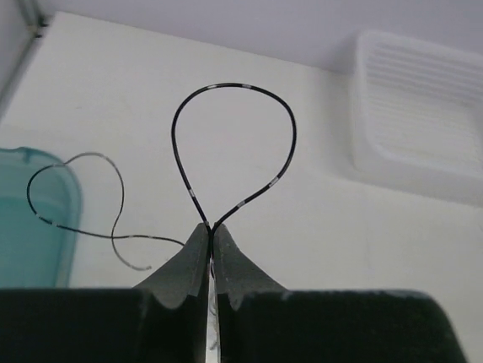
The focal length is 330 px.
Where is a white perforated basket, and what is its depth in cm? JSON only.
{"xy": [418, 89], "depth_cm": 63.1}
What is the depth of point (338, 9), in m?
0.545
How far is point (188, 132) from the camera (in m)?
0.562
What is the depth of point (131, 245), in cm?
46.8
